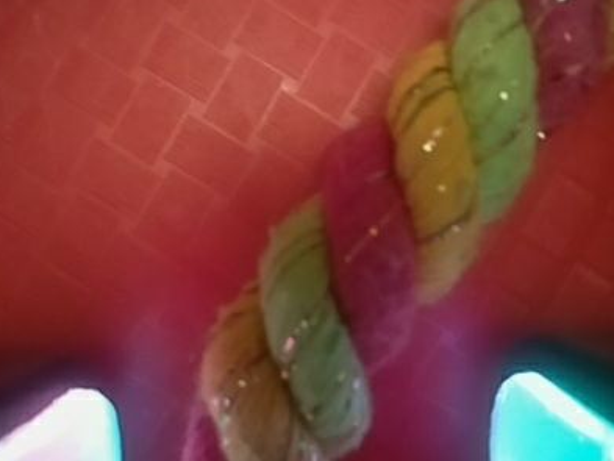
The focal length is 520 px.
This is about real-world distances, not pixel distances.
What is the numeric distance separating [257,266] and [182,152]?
0.65 inches

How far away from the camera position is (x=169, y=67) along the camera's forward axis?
2.38 inches

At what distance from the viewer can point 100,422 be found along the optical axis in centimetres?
6.1

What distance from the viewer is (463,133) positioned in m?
0.05

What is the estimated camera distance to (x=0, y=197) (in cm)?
6.1

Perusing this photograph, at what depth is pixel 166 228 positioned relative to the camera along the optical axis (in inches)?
2.44

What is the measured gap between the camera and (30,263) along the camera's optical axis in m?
0.06

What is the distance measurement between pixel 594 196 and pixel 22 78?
0.238 feet

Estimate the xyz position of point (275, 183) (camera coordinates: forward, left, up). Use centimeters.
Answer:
(6.2, 0.4, 0.6)

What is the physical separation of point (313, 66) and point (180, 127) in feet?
0.06

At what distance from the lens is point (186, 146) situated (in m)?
0.06

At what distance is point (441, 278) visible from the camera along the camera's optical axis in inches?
2.05

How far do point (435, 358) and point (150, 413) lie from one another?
0.04 m

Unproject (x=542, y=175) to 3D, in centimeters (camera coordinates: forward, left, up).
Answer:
(6.4, -2.9, 0.7)

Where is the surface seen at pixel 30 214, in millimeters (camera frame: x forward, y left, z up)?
(61, 34, 2)

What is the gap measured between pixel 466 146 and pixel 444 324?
0.03m

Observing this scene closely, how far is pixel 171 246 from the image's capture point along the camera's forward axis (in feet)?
0.20
